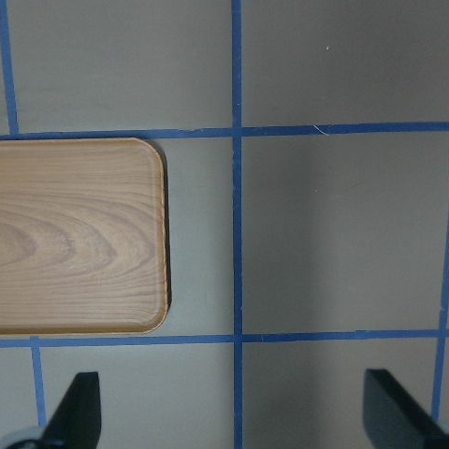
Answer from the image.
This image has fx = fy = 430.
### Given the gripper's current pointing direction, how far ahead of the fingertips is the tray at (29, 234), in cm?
33

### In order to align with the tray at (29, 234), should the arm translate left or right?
left

